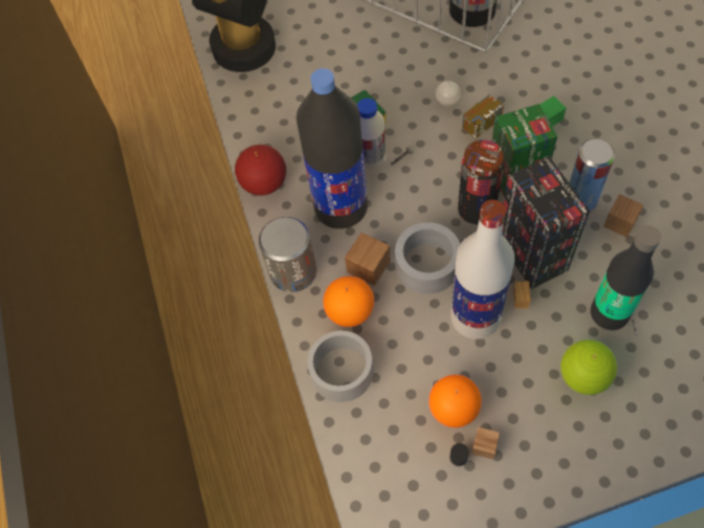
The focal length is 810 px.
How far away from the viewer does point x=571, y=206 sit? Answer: 43.2 inches
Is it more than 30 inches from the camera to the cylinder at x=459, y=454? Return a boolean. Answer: true
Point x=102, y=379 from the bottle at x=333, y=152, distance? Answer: 20.8 inches
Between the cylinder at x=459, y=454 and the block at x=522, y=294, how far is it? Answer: 10.2 inches
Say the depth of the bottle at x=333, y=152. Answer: 44.5 inches
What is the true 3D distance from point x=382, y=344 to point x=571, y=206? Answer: 13.4 inches
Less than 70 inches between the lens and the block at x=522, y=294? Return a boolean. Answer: true
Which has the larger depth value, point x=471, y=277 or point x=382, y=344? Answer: point x=382, y=344
